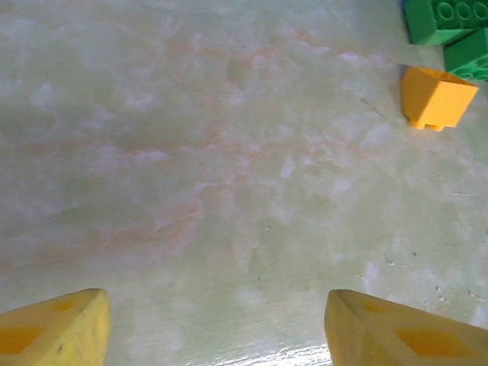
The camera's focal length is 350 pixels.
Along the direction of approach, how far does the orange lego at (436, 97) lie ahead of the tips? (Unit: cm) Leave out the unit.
15.0
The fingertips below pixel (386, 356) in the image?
no
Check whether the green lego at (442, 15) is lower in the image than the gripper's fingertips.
no
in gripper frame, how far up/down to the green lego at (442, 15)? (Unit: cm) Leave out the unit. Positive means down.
-5.1
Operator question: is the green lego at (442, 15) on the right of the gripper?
yes
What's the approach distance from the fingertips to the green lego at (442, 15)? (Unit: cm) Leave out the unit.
20.5
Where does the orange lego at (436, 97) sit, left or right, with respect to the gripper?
right
